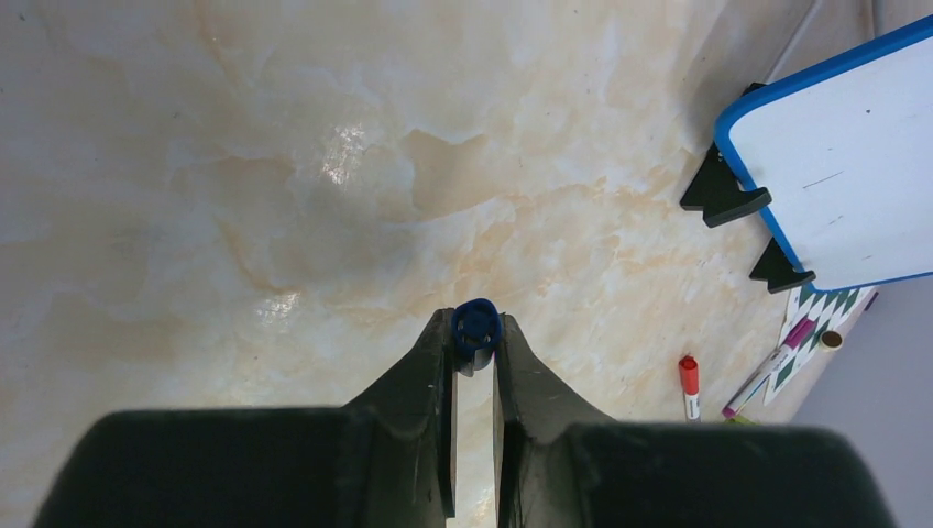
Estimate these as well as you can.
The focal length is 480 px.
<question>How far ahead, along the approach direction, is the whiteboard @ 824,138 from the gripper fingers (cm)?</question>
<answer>9.4 cm forward.</answer>
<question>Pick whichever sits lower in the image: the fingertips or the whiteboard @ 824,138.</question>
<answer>In the image, the fingertips appear lower than the whiteboard @ 824,138.</answer>
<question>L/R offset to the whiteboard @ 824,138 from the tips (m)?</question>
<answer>About 0.153 m right.</answer>
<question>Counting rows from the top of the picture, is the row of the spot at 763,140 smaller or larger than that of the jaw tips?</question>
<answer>The row number is smaller for the spot at 763,140.</answer>
